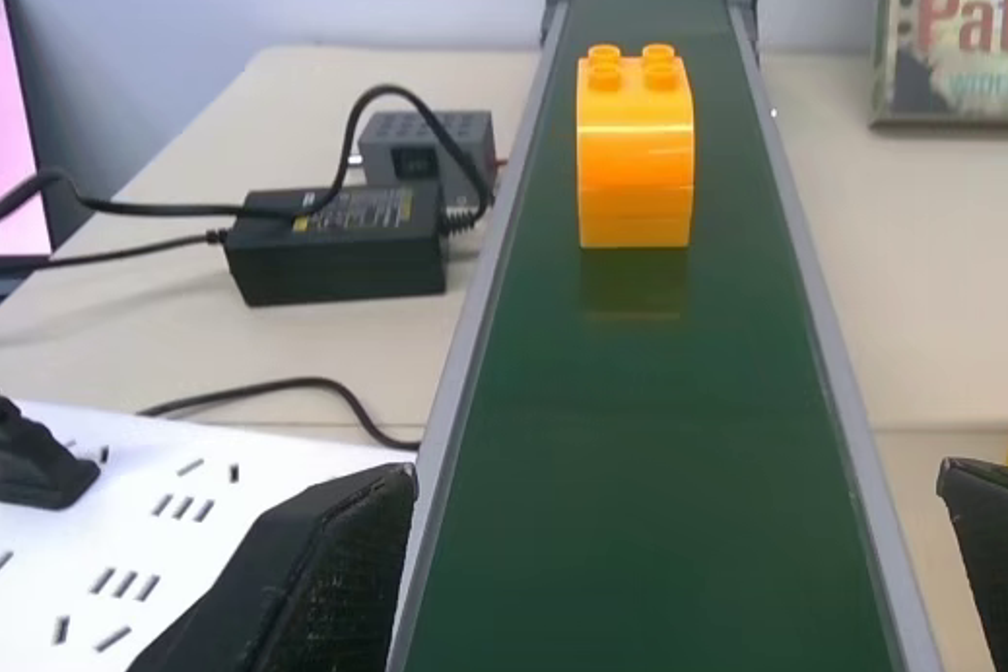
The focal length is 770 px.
How broad is the block at (x=634, y=148), in centimetres?
=> 3.1 centimeters.
Depth estimate for the block at (x=634, y=148), please. (Unit: centimetres)
=> 19.7 centimeters.
